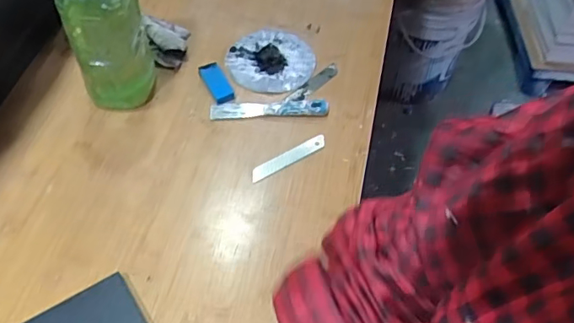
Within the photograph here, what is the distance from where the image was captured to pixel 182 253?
1.726 ft

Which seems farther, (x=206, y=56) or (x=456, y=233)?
(x=206, y=56)

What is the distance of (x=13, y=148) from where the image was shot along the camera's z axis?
59.6 centimetres

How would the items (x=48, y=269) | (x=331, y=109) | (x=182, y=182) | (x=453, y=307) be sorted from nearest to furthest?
(x=453, y=307)
(x=48, y=269)
(x=182, y=182)
(x=331, y=109)

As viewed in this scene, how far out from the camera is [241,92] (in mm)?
652

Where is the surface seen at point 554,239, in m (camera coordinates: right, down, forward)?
(0.121, 0.035, 0.239)

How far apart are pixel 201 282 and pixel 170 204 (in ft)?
0.315

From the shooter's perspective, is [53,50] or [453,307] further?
[53,50]

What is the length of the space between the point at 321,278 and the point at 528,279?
0.501 ft

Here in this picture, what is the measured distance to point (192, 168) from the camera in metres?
0.592

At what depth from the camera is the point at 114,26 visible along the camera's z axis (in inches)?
21.12

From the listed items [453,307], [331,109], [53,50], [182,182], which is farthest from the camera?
[53,50]

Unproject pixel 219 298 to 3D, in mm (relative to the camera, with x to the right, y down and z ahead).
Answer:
(-63, 128, 498)

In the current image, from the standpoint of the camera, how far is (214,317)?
0.485m

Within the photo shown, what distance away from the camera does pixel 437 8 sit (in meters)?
1.440

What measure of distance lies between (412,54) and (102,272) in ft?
4.139

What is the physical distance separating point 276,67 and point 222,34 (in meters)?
0.107

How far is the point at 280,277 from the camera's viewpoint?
1.688 feet

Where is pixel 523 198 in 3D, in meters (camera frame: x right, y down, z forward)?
(0.117, 0.018, 0.262)

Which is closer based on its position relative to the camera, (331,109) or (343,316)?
(343,316)

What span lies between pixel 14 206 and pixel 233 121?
250 millimetres

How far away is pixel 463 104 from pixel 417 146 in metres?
0.369

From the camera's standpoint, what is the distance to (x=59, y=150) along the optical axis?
0.590 m
